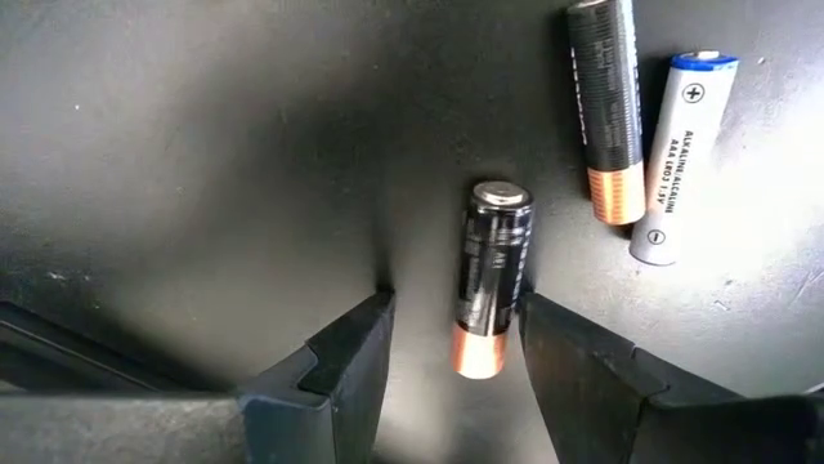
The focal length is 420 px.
Prompt: In the real world, how wide is the white battery near (702, 70)?
Response: 1.1 cm

Prompt: how wide would u say the black-and-copper battery near (498, 213) is
Response: 1.4 cm

Prompt: camera to the black-and-copper battery near (498, 213) distance pls
Response: 8.6 cm

Prompt: Along its longest axis, how long is the white battery near (702, 70)?
Response: 4.5 cm

